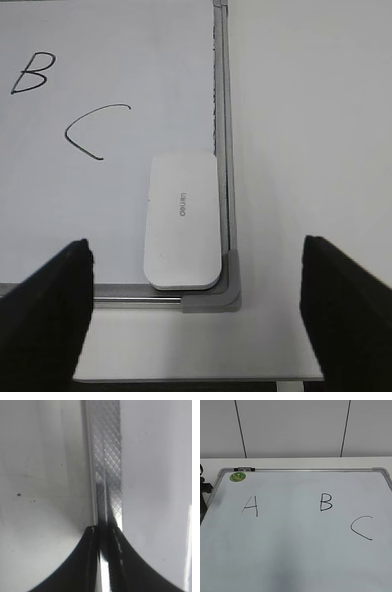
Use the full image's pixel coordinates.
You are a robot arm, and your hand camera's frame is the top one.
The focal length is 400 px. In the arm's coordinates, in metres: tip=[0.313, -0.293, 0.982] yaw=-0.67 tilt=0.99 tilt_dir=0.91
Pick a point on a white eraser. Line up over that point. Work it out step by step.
White eraser: at (182, 221)
Where the gripper would land: (194, 368)
Gap right in the image ≈ -0.009 m
Gap up in the image ≈ 0.108 m
Image right, in the arm's axes = (cos(yaw), sin(yaw)) = (cos(-0.67), sin(-0.67)) = (0.784, -0.621)
Image up, in the arm's axes = (-sin(yaw), cos(yaw)) = (0.621, 0.784)
Move = gap right * image right + gap up * image up = -0.009 * (0.784, -0.621) + 0.108 * (0.621, 0.784) = (0.060, 0.090) m
New position = tip + move = (0.313, -0.293) + (0.060, 0.090) = (0.373, -0.203) m
Length of the move = sqrt(0.060^2 + 0.090^2) = 0.108 m
Lined up to begin with (within 0.02 m)? 0.108 >= 0.02, so no
